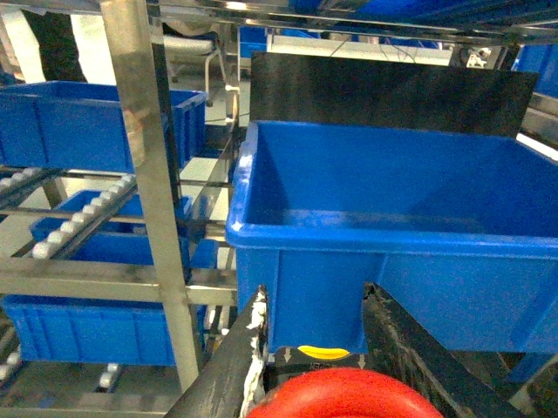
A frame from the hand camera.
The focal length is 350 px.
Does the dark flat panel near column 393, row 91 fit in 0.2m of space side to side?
yes
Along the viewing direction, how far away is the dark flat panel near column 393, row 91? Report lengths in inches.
22.5in or so.
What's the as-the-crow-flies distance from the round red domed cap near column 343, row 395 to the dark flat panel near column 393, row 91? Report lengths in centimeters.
Roughly 58.3cm.
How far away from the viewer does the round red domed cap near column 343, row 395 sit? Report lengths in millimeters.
62mm from the camera.
